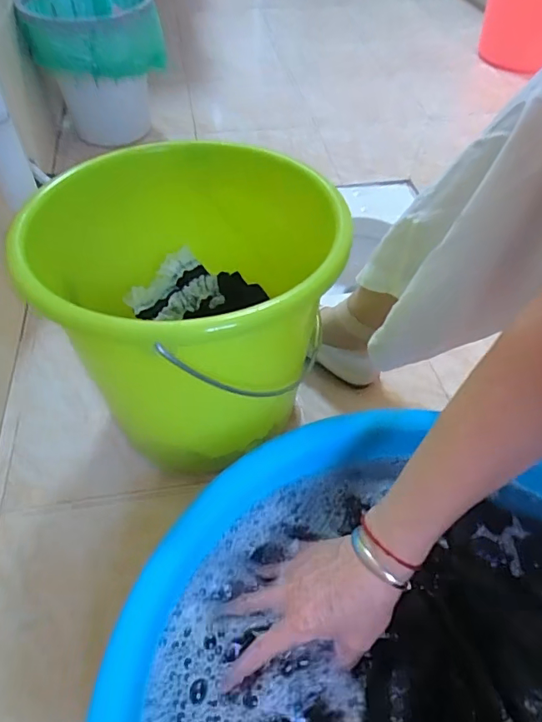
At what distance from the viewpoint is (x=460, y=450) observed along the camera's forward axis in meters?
0.337

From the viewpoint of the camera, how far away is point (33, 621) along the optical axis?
20.61 inches

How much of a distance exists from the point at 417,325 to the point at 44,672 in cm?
51.4

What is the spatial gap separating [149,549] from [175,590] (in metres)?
0.183

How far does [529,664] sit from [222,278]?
51.4 cm

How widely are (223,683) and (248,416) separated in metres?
0.259

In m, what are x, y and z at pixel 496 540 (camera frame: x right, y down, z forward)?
(0.202, 0.160, 0.451)

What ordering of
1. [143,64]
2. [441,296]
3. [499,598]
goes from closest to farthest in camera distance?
[499,598], [441,296], [143,64]

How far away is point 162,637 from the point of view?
38.2 cm

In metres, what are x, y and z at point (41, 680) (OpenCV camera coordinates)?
(-0.226, 0.314, 0.491)

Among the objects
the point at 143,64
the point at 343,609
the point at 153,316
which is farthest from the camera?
the point at 143,64

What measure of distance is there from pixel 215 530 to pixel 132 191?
1.232 feet

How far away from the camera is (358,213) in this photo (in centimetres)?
102.4

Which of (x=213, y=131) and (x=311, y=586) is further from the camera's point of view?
(x=213, y=131)

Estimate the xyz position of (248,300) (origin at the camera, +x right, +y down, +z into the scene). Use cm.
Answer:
(-3.1, -8.5, 67.9)

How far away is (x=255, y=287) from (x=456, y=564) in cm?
41.2

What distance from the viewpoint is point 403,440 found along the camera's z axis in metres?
0.484

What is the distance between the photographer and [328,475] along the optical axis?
48.3 centimetres

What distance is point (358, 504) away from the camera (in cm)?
46.9

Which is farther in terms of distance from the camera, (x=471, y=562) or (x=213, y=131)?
(x=213, y=131)

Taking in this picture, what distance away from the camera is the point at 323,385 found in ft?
2.305

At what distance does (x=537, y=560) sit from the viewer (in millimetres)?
442

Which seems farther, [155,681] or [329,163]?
[329,163]
